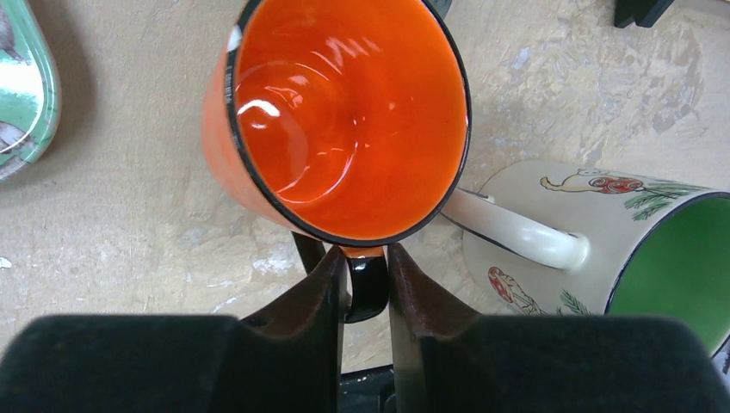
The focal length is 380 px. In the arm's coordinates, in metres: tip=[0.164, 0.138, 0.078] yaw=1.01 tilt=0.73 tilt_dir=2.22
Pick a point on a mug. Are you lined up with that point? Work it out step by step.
Mug: at (615, 218)
Where the gripper would land, going straight down: (368, 250)
Offset right in the picture ~ 0.106 m
Offset up in the picture ~ 0.010 m
Picture right, in the arm's axes = (cos(yaw), sin(yaw)) = (cos(1.01), sin(1.01)) = (0.532, 0.847)
Picture up, in the arm's axes = (-sin(yaw), cos(yaw)) = (-0.847, 0.532)
Move = offset right * picture right + offset up * picture up = 0.106 * (0.532, 0.847) + 0.010 * (-0.847, 0.532) = (0.048, 0.095) m
Target = tip + move = (0.164, 0.138) + (0.048, 0.095) = (0.212, 0.233) m
Length of the move = sqrt(0.048**2 + 0.095**2) = 0.106 m
Lined up (within 0.02 m)? 0.106 >= 0.02, so no
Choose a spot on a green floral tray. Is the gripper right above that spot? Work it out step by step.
Green floral tray: at (28, 77)
Where the gripper would land, going straight down: (368, 250)
Offset right in the picture ~ -0.130 m
Offset up in the picture ~ 0.068 m
Picture right, in the arm's axes = (cos(yaw), sin(yaw)) = (cos(1.01), sin(1.01)) = (0.532, 0.847)
Picture up, in the arm's axes = (-sin(yaw), cos(yaw)) = (-0.847, 0.532)
Move = offset right * picture right + offset up * picture up = -0.130 * (0.532, 0.847) + 0.068 * (-0.847, 0.532) = (-0.127, -0.074) m
Target = tip + move = (0.164, 0.138) + (-0.127, -0.074) = (0.037, 0.064) m
Length of the move = sqrt((-0.127)**2 + (-0.074)**2) = 0.147 m
Lined up (within 0.02 m)? 0.147 >= 0.02, so no
